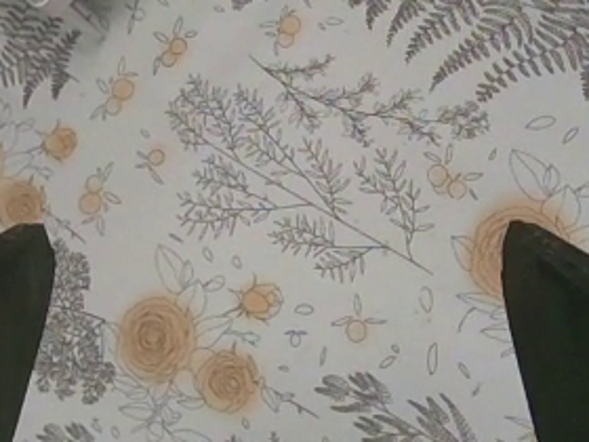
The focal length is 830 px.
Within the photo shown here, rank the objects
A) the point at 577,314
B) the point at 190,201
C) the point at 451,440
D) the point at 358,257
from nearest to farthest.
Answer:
the point at 577,314, the point at 451,440, the point at 358,257, the point at 190,201

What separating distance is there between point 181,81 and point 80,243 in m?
0.096

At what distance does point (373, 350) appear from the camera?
36.5 centimetres

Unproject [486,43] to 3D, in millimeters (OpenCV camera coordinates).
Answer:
(87, -80, 369)

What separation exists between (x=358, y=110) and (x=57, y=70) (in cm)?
17.0

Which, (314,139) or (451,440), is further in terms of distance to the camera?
(314,139)

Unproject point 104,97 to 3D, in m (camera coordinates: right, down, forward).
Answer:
(-0.100, -0.064, 0.427)

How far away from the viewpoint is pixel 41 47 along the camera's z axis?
44.4 centimetres

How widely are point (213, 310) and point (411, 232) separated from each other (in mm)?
99

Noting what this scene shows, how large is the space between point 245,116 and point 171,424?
147 millimetres

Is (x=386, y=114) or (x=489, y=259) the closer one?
(x=489, y=259)

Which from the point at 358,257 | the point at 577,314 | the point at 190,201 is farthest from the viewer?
the point at 190,201

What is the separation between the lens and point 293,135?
39.1cm

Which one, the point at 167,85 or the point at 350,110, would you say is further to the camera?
the point at 167,85

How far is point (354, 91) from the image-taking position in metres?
0.385

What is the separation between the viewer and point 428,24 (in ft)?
1.241

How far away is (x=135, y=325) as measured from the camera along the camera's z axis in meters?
0.402

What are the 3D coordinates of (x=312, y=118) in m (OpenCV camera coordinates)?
(0.008, -0.049, 0.389)

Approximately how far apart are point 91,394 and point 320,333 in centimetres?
11.8

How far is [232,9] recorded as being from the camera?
41.1cm

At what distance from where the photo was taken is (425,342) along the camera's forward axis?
14.13 inches

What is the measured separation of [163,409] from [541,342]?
0.288 meters

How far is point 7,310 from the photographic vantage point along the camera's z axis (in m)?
0.127
